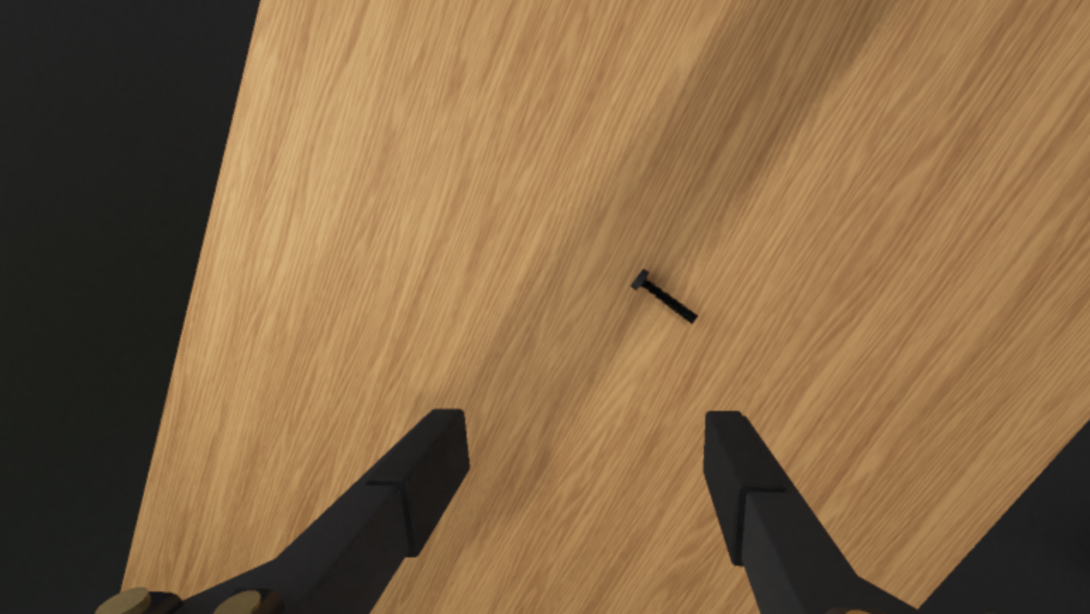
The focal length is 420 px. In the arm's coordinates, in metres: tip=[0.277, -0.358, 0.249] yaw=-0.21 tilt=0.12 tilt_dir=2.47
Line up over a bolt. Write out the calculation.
Bolt: pixel (663, 297)
Going straight down, the gripper lands at: (643, 297)
Offset right in the image ≈ 0.016 m
Offset up in the image ≈ 0.002 m
Image right, in the arm's axes = (cos(yaw), sin(yaw)) = (cos(-0.21), sin(-0.21)) = (0.978, -0.208)
Image up, in the arm's axes = (-sin(yaw), cos(yaw)) = (0.208, 0.978)
Move = offset right × image right + offset up × image up = 0.016 × (0.978, -0.208) + 0.002 × (0.208, 0.978) = (0.016, -0.001) m
Target = tip + move = (0.277, -0.358) + (0.016, -0.001) = (0.293, -0.359) m
Length of the move = √(0.016² + (-0.001)²) = 0.016 m
Lined up before the move (within 0.02 m)? 0.016 < 0.02, so yes
